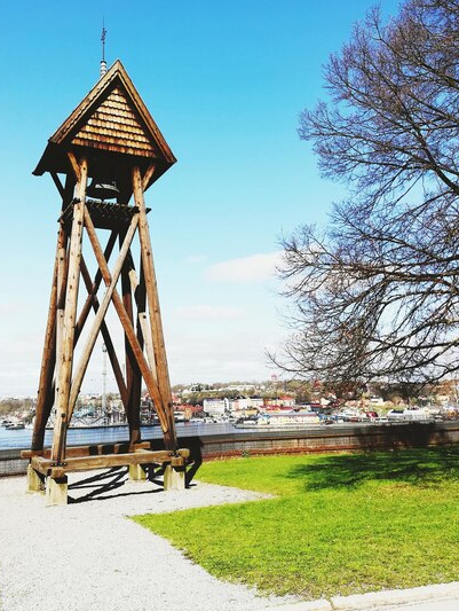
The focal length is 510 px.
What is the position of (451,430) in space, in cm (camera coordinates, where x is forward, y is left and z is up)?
(2194, -953, -535)

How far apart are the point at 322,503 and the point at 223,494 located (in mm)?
2614

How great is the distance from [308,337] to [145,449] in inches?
222

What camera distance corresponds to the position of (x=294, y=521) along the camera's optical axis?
7.52 m

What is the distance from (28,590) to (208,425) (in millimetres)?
72147

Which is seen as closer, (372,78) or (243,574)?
(243,574)

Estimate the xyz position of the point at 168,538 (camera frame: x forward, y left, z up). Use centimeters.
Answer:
(709, 85, -323)

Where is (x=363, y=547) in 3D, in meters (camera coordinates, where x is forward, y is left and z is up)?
(5.88, -1.54, -2.77)

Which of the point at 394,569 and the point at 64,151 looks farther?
the point at 64,151

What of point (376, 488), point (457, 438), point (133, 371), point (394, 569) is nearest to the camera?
point (394, 569)

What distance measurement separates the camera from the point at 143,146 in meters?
12.5

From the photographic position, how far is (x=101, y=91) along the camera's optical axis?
12.0m

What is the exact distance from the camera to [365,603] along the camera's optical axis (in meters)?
4.23

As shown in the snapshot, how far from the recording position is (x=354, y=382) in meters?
10.4

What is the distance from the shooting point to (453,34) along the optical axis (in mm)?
9631

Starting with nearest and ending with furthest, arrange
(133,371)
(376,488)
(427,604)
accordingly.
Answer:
1. (427,604)
2. (376,488)
3. (133,371)

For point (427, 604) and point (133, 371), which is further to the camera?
point (133, 371)

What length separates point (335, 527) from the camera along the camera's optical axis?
690 cm

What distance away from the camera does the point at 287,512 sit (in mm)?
8167

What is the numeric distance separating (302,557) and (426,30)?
390 inches

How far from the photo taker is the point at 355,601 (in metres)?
4.22

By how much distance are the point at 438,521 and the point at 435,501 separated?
5.72ft

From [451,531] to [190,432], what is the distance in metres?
53.7
